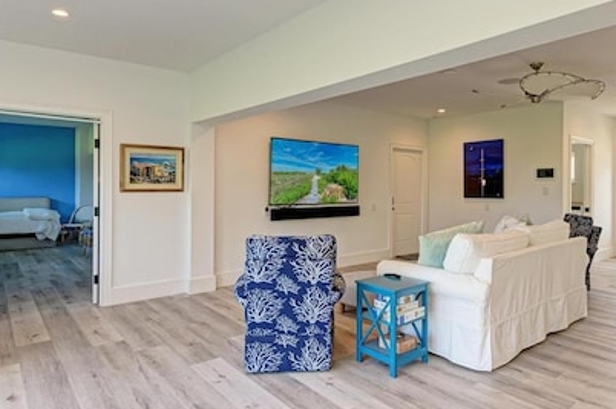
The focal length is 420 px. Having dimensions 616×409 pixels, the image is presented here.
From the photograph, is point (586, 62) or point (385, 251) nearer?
point (586, 62)

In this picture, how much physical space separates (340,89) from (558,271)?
8.58ft

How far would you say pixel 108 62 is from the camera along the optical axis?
488cm

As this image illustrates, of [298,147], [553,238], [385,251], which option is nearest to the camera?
[553,238]

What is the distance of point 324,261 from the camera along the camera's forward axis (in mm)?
3124

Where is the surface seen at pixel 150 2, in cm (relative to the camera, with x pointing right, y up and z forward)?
(-119, 157, 329)

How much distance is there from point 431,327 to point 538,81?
3051 mm

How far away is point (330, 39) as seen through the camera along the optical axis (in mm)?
3089

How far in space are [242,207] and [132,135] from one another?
169 cm

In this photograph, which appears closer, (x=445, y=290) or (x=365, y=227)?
(x=445, y=290)

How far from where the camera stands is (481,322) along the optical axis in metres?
2.98

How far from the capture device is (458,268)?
3.19m

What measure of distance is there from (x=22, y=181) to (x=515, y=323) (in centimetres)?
1131

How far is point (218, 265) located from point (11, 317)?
2.19 meters

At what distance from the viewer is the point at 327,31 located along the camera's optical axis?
3.12 m

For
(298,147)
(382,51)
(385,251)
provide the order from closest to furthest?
(382,51), (298,147), (385,251)

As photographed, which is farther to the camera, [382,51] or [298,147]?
[298,147]

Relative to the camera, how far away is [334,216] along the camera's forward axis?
22.6ft

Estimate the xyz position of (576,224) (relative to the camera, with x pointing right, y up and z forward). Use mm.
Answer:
(3520, -256, 5180)

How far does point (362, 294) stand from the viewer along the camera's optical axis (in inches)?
128

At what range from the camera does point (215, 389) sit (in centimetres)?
295

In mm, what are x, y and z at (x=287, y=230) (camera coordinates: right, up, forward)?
(-274, -376, 6415)

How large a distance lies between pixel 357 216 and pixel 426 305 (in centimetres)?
400
